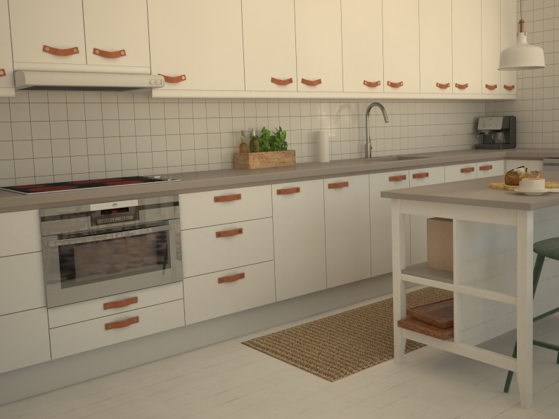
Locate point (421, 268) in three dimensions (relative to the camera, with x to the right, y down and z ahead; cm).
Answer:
(69, 29, 303)

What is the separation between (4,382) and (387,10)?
333 centimetres

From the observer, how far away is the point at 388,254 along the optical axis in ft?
13.9

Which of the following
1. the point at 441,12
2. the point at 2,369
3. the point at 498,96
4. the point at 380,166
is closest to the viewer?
the point at 2,369

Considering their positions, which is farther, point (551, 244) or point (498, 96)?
point (498, 96)

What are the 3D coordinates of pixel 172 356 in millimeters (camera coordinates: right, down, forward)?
(-564, 778, 3353)

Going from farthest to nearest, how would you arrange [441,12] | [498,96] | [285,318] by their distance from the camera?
[498,96] > [441,12] > [285,318]

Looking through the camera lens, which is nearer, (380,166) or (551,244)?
(551,244)

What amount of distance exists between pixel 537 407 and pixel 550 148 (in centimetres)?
321

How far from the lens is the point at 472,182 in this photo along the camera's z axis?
3272mm

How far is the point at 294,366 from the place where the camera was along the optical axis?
313cm

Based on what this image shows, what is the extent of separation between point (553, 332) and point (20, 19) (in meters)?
3.18

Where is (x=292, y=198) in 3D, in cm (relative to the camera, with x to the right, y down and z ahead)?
(8, -7, 369)

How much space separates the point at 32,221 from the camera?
9.19 ft

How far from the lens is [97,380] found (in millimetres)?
3084

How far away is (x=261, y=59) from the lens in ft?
12.3

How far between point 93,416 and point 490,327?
1840mm

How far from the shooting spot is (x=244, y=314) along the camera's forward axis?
11.9ft

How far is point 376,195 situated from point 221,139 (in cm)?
109

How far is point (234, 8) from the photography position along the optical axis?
3.60 meters

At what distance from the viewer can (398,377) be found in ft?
9.65

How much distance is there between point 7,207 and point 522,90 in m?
4.42

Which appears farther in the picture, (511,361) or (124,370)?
(124,370)
